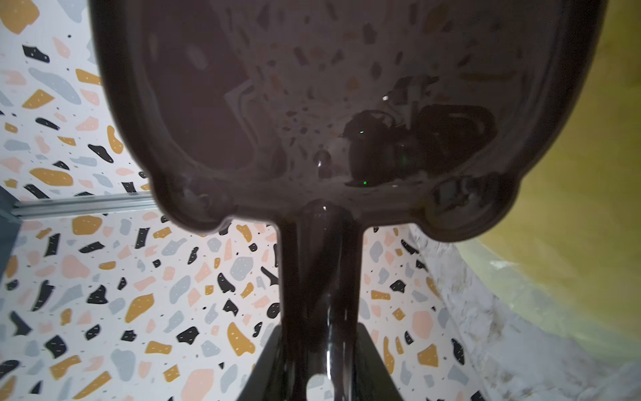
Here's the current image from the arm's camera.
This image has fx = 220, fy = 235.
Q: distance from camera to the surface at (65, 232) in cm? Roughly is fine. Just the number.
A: 55
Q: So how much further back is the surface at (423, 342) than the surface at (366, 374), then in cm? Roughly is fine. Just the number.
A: 46
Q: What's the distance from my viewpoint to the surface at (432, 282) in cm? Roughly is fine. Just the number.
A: 60
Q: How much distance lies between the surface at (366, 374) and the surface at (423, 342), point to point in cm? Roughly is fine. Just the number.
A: 57
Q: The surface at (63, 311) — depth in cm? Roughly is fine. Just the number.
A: 47
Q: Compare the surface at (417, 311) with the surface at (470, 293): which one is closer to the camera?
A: surface at (470, 293)
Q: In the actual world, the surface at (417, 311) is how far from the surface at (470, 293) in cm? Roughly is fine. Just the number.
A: 16
